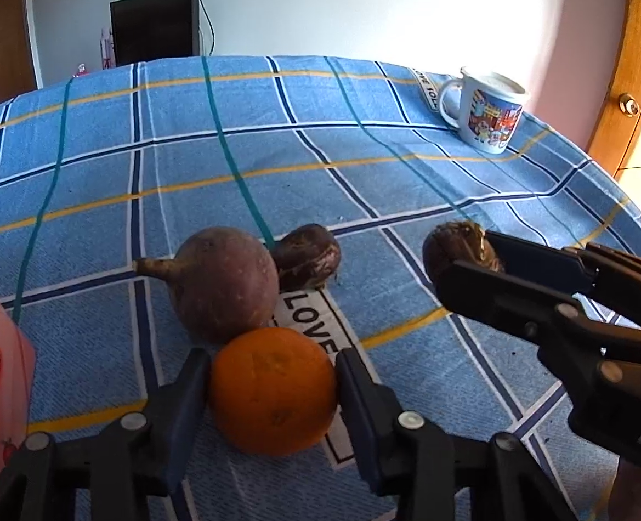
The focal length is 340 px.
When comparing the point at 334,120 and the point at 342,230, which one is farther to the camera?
the point at 334,120

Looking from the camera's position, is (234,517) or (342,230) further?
(342,230)

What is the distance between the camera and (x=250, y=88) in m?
0.32

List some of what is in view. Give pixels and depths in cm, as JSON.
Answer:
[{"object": "blue checked tablecloth", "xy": [172, 160], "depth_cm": 24.9}, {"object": "orange", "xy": [272, 391], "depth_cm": 9.5}, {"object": "small dark fruit", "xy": [307, 256], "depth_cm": 15.8}, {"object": "large round purple-brown fruit", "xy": [223, 283], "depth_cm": 11.8}, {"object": "printed mug", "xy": [487, 116], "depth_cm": 35.7}]

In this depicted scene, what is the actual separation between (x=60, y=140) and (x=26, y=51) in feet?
13.99

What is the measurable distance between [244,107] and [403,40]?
990 mm

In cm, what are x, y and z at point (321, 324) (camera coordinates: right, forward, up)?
(0.1, 15.9, -3.1)

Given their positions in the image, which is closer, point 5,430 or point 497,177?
point 5,430

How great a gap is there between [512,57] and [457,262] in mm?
1138

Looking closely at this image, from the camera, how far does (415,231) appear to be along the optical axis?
22.5 centimetres

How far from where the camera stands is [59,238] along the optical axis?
167 millimetres

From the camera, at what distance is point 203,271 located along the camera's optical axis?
117mm

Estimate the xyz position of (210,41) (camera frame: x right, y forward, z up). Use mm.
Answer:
(-492, 1318, 1075)

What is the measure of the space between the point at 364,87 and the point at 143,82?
0.26m

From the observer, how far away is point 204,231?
0.13 meters

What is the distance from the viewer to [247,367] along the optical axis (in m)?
0.10

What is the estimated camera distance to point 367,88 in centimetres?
37.7

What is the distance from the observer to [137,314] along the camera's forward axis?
142 millimetres
